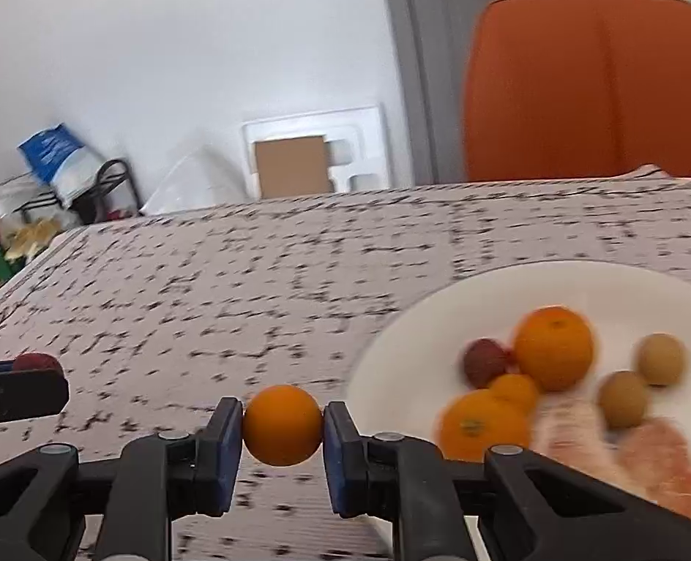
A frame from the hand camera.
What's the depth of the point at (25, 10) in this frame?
From where the picture was taken, the point at (25, 10) is about 1.583 metres away.
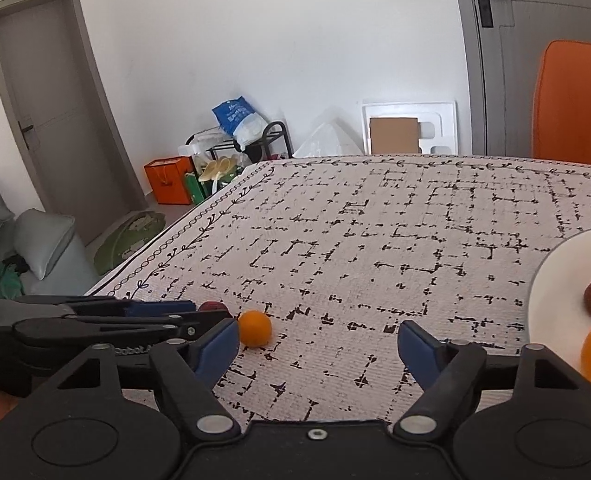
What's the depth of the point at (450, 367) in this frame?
From where the picture was taken, the point at (450, 367) is about 0.076 metres away.
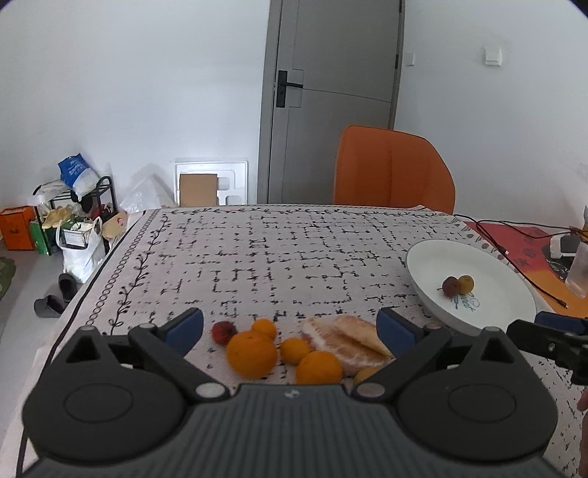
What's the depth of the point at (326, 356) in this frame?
From where the picture was taken, the point at (326, 356) is about 0.203 metres away.
